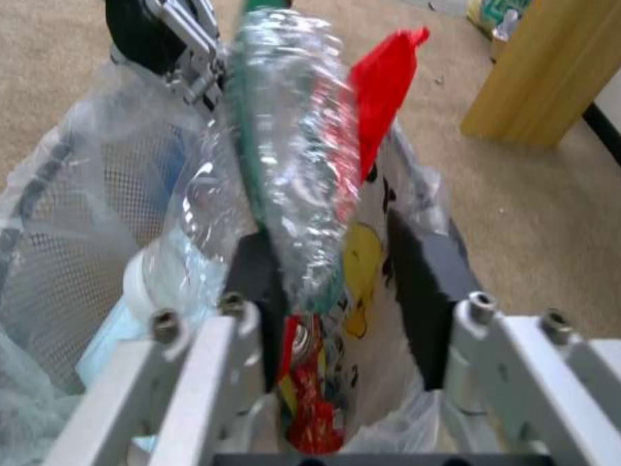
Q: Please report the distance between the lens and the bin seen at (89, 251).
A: About 20.3 cm.
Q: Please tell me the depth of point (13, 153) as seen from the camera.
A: It's about 55.4 cm away.
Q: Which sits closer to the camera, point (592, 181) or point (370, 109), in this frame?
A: Point (370, 109) is closer.
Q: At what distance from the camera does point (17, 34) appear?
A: It's roughly 68.1 cm from the lens.
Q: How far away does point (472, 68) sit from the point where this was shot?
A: I'd say 117.2 cm.
